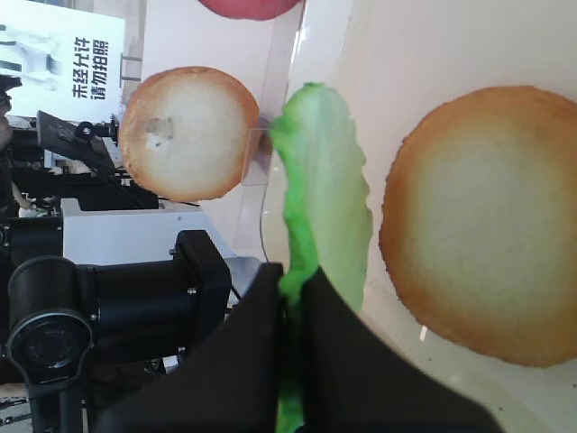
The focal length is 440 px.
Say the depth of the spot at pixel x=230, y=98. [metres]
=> 0.299 metres
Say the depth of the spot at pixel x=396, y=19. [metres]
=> 0.209 metres
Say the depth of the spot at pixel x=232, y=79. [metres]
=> 0.297 metres
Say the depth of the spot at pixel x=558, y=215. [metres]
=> 0.132 metres
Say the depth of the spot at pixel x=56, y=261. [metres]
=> 0.422 metres
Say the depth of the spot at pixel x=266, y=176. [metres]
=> 0.316 metres
